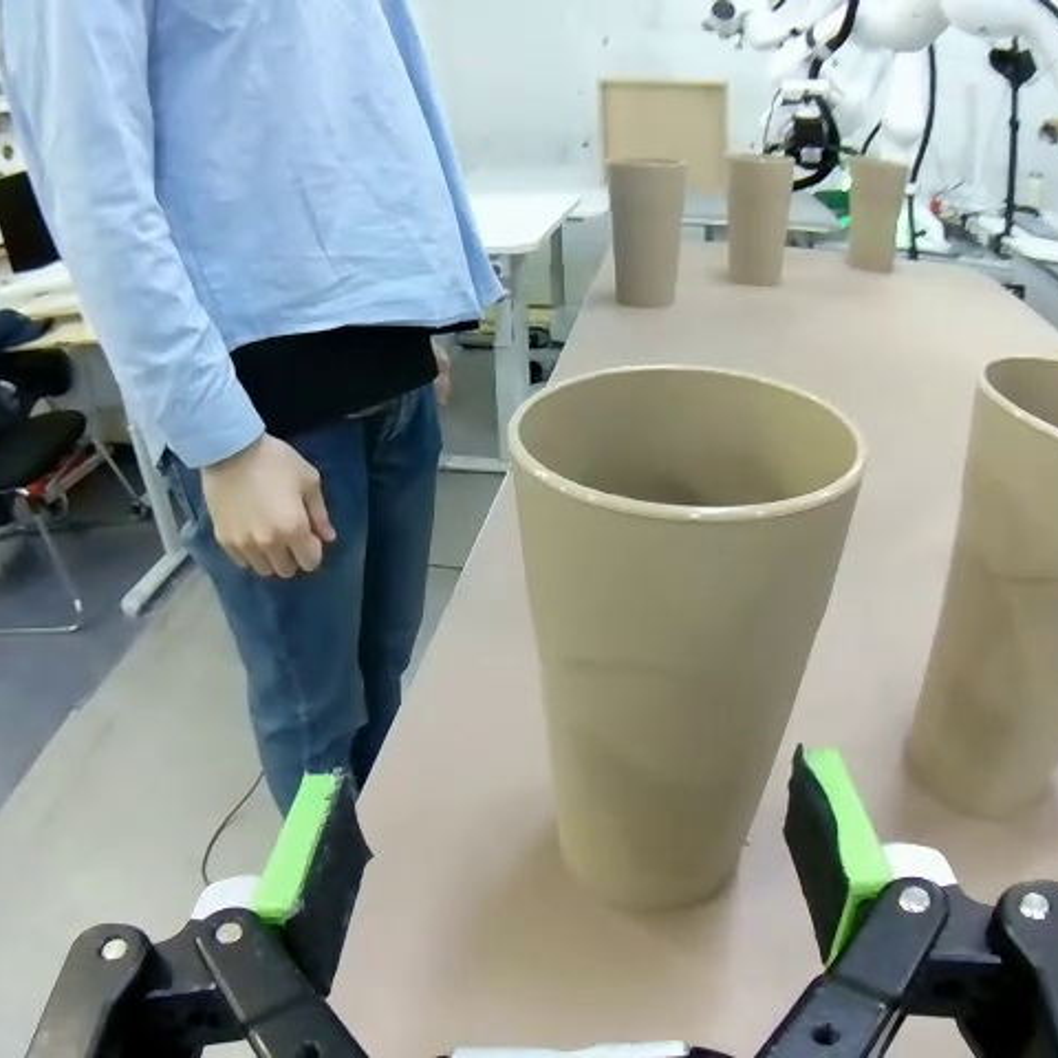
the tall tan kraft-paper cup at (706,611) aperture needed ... 7.0 centimeters
